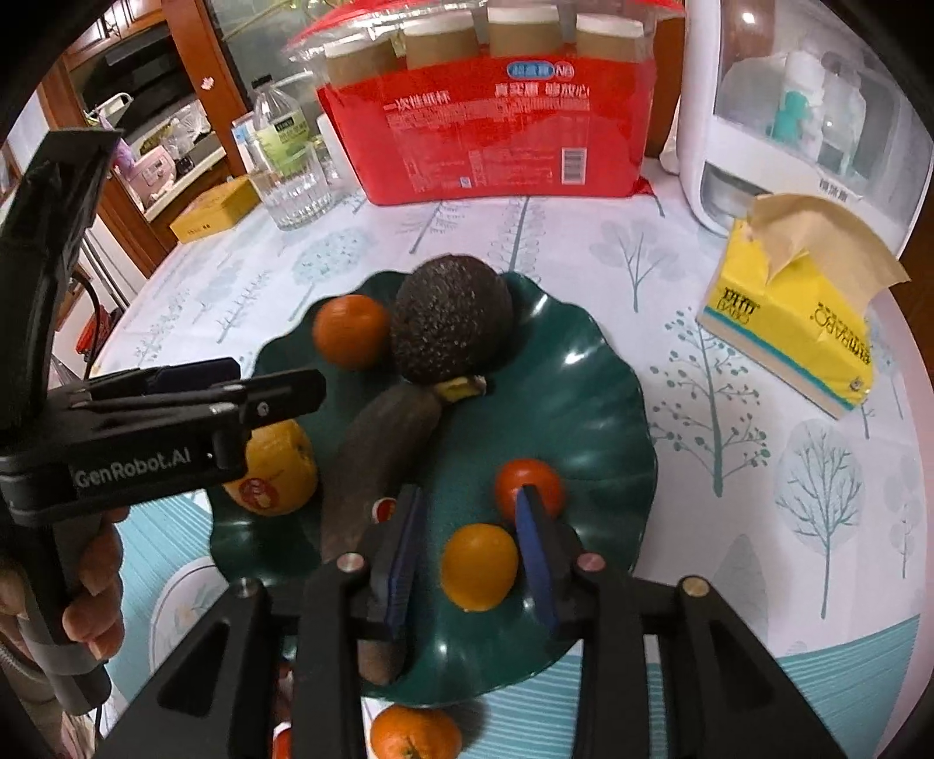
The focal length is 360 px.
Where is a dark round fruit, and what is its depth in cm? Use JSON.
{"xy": [452, 309], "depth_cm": 16.5}
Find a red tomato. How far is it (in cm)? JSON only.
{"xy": [520, 473], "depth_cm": 14.5}
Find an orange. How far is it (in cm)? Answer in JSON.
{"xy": [481, 554], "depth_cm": 12.8}
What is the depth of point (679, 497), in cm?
15.4
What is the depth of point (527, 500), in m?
0.106
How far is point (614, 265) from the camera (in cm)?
23.8
